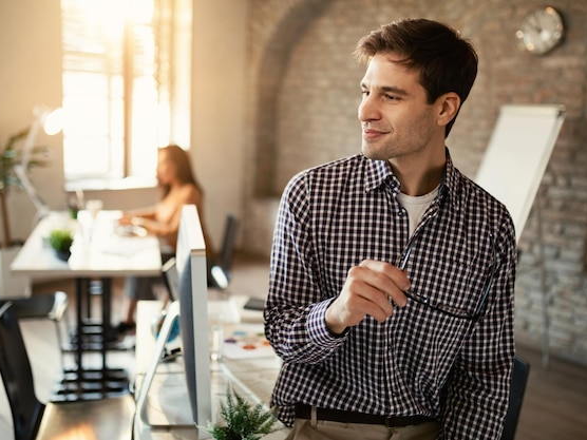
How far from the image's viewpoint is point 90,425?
240 centimetres

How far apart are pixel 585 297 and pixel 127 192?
13.5ft

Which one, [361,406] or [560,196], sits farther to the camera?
[560,196]

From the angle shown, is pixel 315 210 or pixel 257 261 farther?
pixel 257 261

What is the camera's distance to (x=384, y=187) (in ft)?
4.82

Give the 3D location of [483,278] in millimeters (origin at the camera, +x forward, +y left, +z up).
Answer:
(1492, -423, -130)

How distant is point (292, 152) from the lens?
24.3ft

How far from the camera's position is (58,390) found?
12.3ft

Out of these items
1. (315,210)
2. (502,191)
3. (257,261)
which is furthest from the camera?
(257,261)

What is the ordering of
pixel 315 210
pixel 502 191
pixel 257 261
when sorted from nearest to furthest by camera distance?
pixel 315 210
pixel 502 191
pixel 257 261

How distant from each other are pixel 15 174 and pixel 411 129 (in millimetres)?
4682

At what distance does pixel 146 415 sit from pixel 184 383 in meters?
0.25

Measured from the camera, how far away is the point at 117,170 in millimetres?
6766

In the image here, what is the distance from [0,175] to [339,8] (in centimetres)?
356

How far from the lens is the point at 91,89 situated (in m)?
6.45

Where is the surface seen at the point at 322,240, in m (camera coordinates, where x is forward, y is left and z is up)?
(1.45, -0.06, -0.04)

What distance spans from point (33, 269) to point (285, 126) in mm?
4459

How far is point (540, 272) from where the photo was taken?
4.87 metres

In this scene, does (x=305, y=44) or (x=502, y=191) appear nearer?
(x=502, y=191)

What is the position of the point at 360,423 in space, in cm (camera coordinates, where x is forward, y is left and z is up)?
(147, -15, -45)

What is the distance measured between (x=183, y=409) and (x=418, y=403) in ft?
2.28

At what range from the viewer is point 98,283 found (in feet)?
18.9

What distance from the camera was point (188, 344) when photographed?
1.60m
